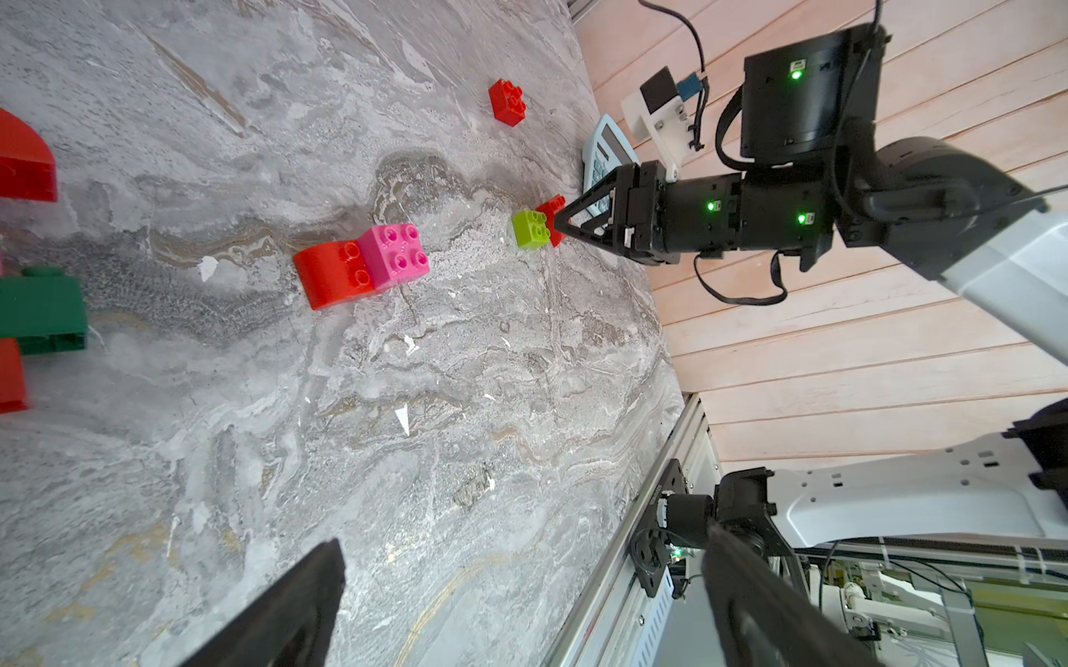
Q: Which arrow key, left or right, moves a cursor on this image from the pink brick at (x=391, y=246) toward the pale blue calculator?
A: Right
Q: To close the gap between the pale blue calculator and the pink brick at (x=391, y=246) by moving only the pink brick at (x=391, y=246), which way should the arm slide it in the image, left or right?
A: Right
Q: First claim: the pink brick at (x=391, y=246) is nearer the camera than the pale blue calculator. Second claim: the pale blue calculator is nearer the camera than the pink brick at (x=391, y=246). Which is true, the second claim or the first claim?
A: The first claim
